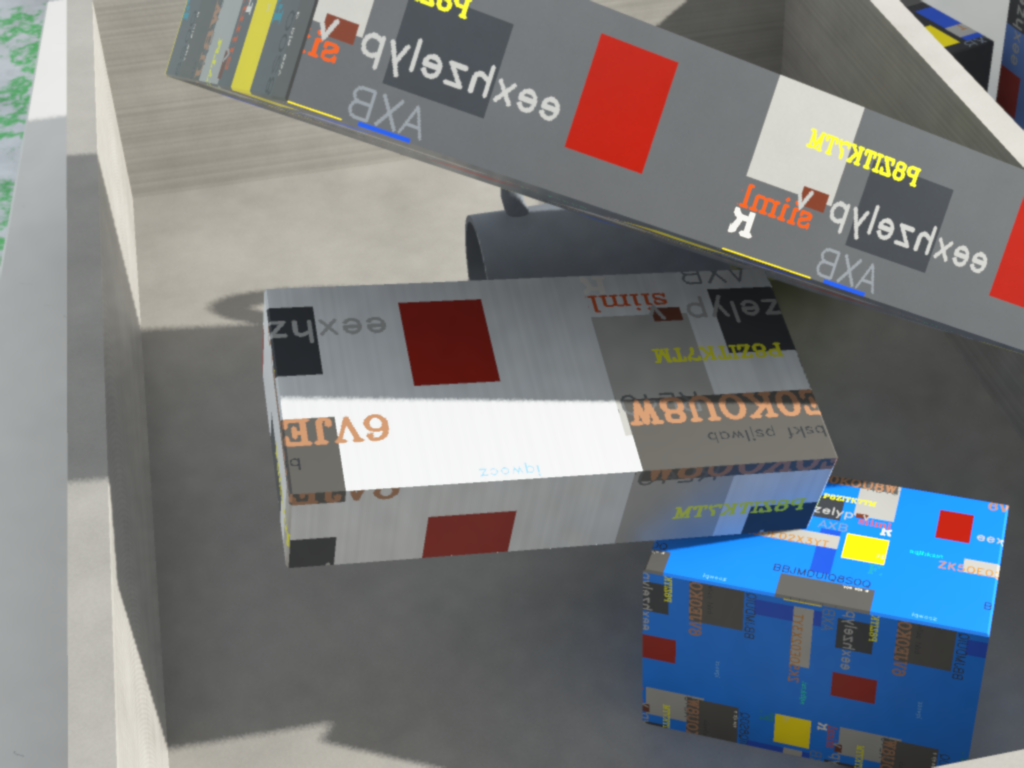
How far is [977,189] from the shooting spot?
0.554m

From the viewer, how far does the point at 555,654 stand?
2.158ft

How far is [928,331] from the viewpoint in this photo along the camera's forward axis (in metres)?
0.816

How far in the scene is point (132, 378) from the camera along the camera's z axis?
2.439 feet

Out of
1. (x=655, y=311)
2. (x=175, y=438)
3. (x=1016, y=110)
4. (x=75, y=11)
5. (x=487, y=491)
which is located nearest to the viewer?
(x=487, y=491)

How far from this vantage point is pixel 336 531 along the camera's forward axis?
1.792 feet

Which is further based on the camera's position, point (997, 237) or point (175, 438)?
point (175, 438)

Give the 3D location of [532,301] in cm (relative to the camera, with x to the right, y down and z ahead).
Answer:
(0.7, -2.9, 59.6)

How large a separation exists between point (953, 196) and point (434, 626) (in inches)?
10.28

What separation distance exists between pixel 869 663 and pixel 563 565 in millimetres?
159

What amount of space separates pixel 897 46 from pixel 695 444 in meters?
0.334

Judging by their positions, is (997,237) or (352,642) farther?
(352,642)

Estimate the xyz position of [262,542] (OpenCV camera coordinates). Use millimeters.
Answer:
(-104, 66, 717)

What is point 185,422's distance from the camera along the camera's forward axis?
2.576ft

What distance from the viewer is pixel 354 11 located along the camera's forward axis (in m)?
0.474

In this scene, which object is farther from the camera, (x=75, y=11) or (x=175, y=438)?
(x=75, y=11)

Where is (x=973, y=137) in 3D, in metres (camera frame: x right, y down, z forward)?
(0.201, -0.107, 0.748)

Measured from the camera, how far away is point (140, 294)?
0.872 meters

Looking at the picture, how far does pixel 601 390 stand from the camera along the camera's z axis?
572 millimetres

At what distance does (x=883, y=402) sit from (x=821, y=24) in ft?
0.793

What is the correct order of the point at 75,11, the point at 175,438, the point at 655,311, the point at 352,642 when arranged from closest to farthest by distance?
1. the point at 655,311
2. the point at 352,642
3. the point at 175,438
4. the point at 75,11

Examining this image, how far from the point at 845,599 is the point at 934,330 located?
11.15 inches

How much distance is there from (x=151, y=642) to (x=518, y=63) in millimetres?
269
